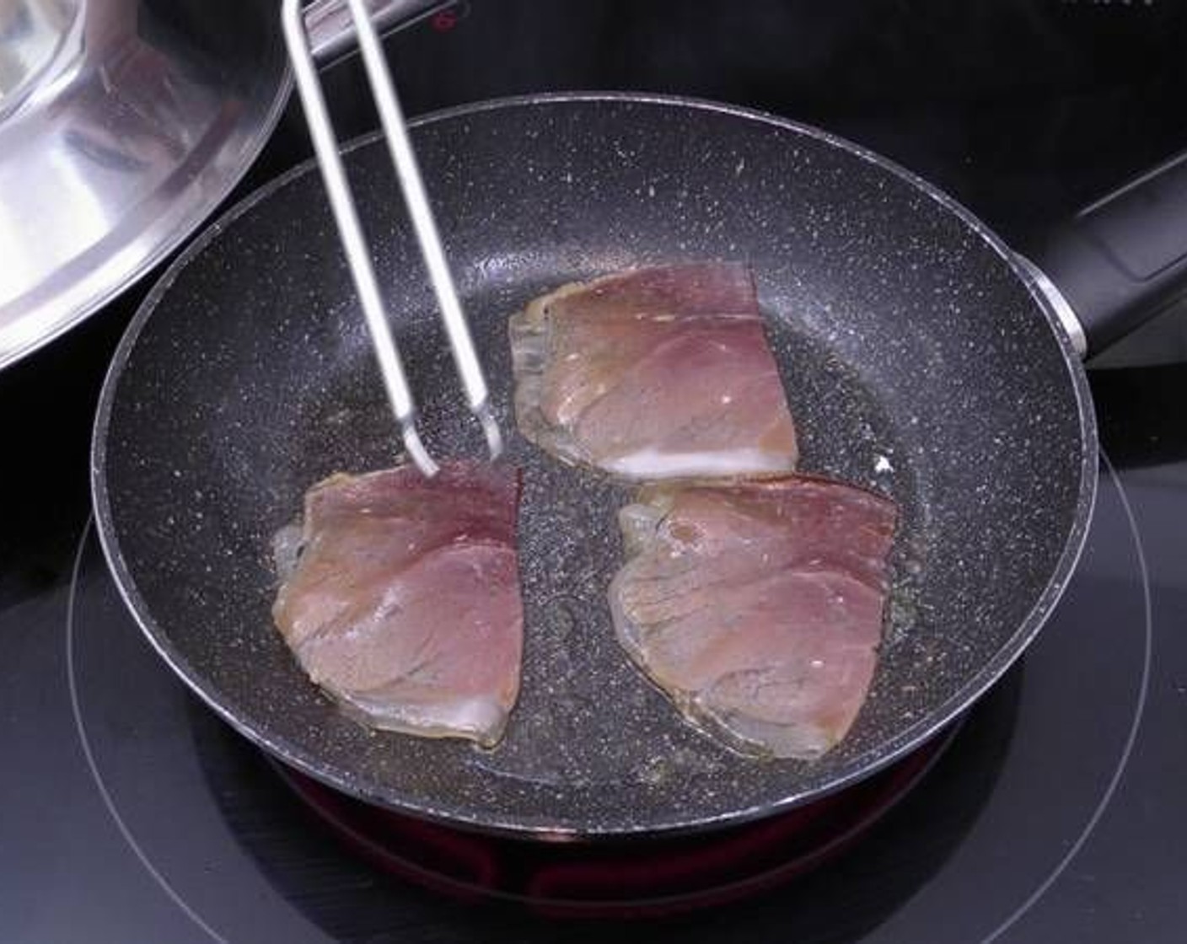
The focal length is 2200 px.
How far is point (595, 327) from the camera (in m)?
0.680
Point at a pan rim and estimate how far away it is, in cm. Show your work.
Location: (668, 825)
Edge pixels: (98, 497), (1094, 490)
Apparent size = sqrt((1094 - 98)**2 + (497 - 490)**2) = 996 px
Actual size ~ 25.8 cm
Distance = focal length * actual size / apparent size = 2200 * 25.8 / 996 = 57.0 cm
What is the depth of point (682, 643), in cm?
60.7
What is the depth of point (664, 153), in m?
0.714
